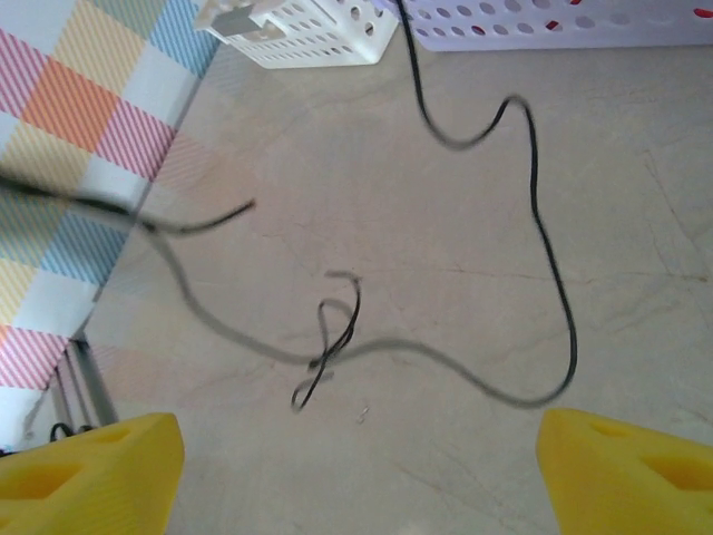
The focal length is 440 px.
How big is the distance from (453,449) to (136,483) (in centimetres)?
14.6

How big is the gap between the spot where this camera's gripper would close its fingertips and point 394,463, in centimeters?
13.0

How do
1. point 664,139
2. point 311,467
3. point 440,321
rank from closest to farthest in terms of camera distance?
1. point 664,139
2. point 440,321
3. point 311,467

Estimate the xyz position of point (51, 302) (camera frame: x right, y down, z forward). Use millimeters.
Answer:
(-426, 48, 617)

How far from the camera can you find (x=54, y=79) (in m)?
0.555

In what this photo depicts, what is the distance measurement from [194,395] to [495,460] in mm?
255

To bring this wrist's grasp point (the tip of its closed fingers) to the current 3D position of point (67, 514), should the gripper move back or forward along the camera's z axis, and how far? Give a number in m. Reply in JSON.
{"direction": "back", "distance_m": 0.032}

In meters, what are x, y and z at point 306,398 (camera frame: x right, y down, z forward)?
(-0.027, 0.078, 0.263)

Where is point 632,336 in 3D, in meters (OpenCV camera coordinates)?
(0.103, 0.024, 0.159)

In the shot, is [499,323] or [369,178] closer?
[499,323]

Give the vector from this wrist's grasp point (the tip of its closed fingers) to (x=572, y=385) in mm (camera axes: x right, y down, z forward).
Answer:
(83, 9, 74)

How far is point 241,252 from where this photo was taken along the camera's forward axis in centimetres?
37.6

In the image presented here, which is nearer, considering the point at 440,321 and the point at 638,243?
the point at 638,243

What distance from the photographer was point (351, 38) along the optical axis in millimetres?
307

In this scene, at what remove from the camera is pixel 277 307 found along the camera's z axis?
0.314 metres

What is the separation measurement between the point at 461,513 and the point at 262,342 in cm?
17.9

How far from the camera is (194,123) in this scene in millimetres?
579

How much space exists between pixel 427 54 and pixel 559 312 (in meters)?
0.201

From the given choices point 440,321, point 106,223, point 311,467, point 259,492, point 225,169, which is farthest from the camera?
point 106,223

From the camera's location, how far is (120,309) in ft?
1.749

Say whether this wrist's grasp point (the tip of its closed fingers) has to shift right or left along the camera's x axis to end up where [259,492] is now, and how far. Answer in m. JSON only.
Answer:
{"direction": "left", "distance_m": 0.058}

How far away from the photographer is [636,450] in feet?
0.234

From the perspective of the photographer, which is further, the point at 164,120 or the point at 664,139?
the point at 164,120

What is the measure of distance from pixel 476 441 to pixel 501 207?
109mm

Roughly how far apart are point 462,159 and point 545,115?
0.046m

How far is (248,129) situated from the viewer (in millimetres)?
449

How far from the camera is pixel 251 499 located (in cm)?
26.6
